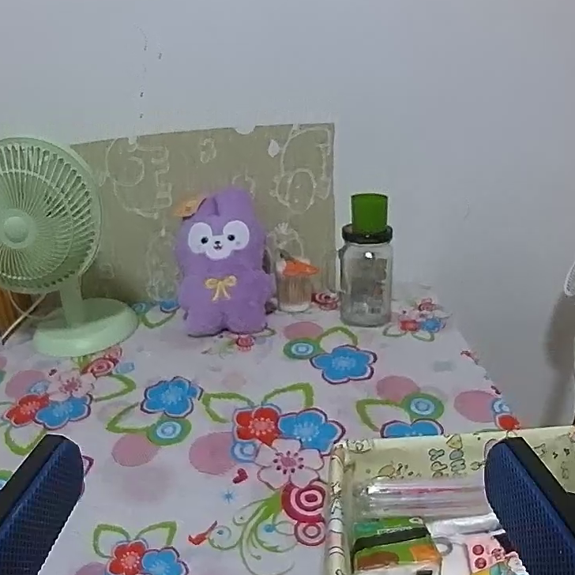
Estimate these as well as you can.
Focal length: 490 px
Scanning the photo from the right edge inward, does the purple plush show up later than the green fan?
No
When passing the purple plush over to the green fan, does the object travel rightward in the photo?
No
